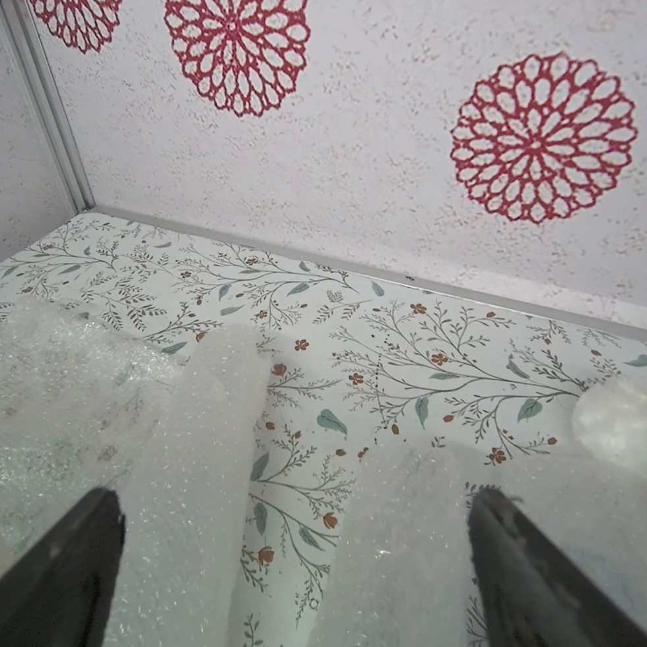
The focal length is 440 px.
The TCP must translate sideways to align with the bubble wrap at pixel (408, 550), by 0.065 metres right.
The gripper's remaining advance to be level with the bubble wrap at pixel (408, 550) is 0.100 metres.
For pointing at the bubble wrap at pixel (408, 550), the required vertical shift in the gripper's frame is down.
